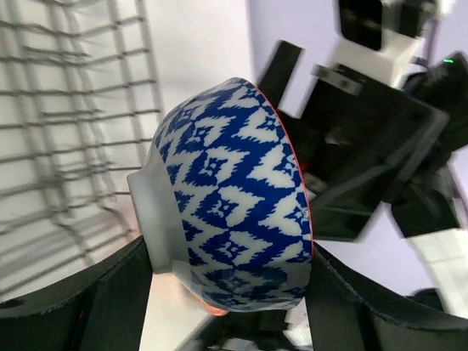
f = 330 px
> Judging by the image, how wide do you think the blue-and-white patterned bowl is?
About 46 mm across.
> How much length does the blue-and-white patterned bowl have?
Around 95 mm long.
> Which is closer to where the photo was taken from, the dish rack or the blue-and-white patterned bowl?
The nearer one is the blue-and-white patterned bowl.
